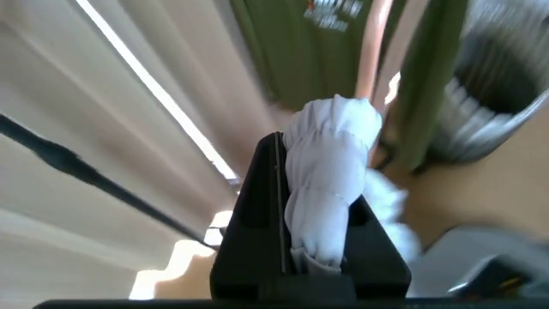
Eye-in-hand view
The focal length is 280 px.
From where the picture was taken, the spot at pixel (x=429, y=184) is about 1.02 m away.
